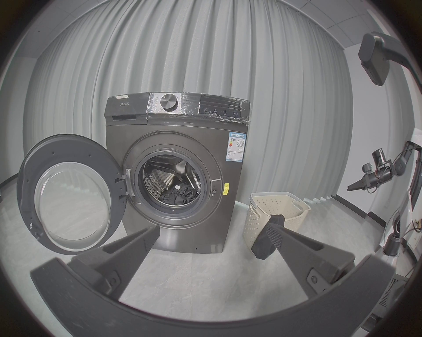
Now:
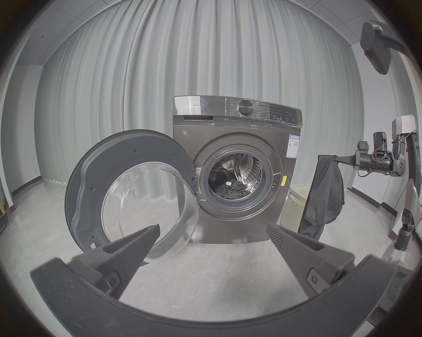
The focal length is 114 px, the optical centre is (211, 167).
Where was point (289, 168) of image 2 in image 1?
[231, 173]
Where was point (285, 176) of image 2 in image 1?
[227, 184]
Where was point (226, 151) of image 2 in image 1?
[152, 152]
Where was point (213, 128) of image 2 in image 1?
[137, 127]
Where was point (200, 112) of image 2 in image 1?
[124, 112]
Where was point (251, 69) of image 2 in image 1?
[219, 65]
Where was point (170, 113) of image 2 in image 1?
hidden
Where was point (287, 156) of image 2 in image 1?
[228, 159]
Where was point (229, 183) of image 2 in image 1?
[178, 187]
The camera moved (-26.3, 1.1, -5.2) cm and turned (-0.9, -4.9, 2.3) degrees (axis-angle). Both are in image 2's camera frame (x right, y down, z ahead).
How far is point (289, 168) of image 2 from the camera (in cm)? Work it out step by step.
Same point in image 1: (231, 173)
Lens distortion: too large to triangulate
Depth ≈ 50.2 cm
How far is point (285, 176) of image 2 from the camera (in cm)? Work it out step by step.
Same point in image 1: (227, 184)
Lens distortion: too large to triangulate
Depth ≈ 51.4 cm
